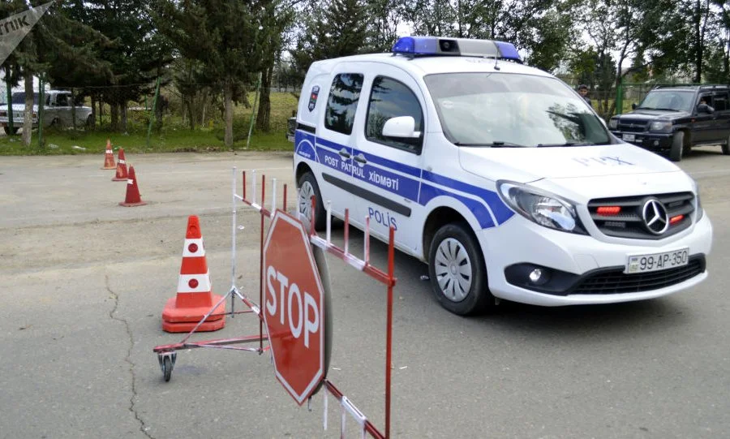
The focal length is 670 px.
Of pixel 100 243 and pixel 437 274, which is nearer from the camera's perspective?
pixel 437 274

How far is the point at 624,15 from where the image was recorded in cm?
2933

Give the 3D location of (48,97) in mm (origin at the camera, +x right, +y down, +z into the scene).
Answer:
(-11265, -4327, 24000)

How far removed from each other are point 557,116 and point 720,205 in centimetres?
581

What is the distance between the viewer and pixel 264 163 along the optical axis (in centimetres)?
1697

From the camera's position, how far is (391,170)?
598 cm

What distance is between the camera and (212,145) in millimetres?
21469

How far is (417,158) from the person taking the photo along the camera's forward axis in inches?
223

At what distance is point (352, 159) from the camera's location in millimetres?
6625

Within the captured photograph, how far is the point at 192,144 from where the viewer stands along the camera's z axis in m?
21.5

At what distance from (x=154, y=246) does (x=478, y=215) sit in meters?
4.14

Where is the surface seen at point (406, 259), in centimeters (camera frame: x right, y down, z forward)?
(43, 41, 702)

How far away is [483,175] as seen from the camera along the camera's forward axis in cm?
499

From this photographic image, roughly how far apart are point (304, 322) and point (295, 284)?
0.17 metres

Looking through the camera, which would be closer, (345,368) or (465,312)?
(345,368)

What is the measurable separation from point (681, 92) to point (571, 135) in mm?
13662

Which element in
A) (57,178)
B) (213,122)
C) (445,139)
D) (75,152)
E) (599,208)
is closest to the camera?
(599,208)

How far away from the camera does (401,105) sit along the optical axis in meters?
6.14

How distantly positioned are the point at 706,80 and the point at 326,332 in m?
29.8

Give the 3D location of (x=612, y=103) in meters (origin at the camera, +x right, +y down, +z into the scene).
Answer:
(10.35, -4.84, 28.17)

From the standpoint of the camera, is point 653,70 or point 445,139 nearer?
point 445,139

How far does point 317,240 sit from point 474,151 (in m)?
2.72

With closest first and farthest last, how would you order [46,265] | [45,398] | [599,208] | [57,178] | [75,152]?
[45,398]
[599,208]
[46,265]
[57,178]
[75,152]
